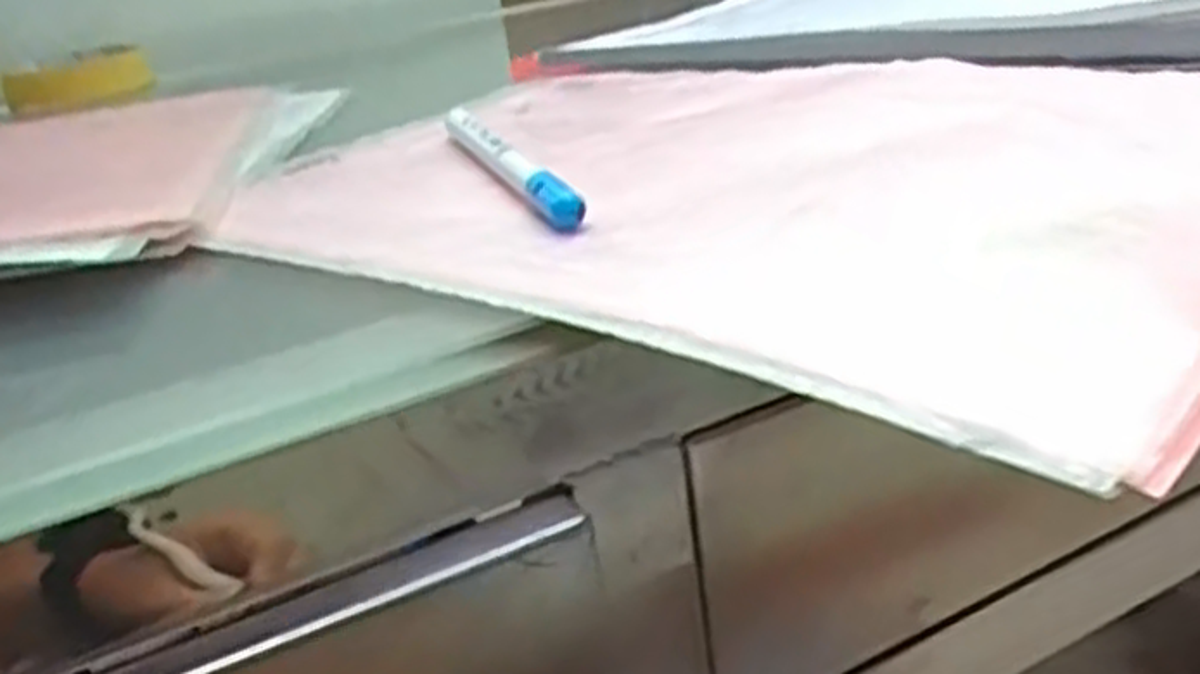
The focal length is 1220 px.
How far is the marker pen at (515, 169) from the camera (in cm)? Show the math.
Edges: (450, 110), (581, 225)
Real size parallel to the image plane ≈ 5.1 cm
Size in the image = √((581 - 450)² + (225 - 110)²) = 174 px
Distance from the camera = focal length · real size / size in the image = 1220 · 5.1 / 174 = 35.8 cm
